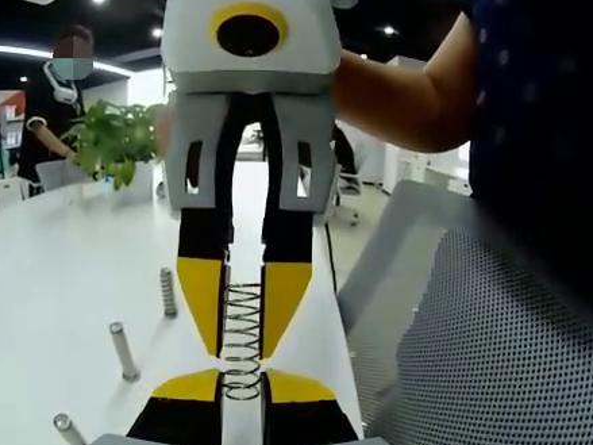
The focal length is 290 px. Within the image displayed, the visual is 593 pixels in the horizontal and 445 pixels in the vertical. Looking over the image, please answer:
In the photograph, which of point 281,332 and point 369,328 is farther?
point 369,328

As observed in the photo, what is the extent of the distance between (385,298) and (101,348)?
297mm

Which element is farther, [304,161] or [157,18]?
[157,18]

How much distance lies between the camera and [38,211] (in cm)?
64.1

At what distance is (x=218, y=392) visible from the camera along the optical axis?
83mm

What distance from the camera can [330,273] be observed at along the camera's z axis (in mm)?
412

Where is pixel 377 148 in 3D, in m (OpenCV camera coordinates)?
(1.357, -1.214, 4.476)

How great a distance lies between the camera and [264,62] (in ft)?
0.344

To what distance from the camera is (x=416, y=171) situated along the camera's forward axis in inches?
138.60

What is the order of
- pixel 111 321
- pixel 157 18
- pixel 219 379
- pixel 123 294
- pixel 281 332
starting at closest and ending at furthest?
1. pixel 219 379
2. pixel 281 332
3. pixel 111 321
4. pixel 123 294
5. pixel 157 18

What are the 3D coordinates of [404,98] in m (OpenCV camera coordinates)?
(0.114, -0.126, 0.259)

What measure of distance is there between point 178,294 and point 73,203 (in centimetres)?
72.8

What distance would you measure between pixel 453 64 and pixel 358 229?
2879 mm

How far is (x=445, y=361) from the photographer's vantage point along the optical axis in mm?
176

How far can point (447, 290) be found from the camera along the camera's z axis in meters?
0.214

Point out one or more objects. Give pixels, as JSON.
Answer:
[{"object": "spring", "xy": [243, 336]}]

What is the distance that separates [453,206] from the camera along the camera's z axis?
247 millimetres

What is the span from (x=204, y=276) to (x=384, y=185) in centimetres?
476.3
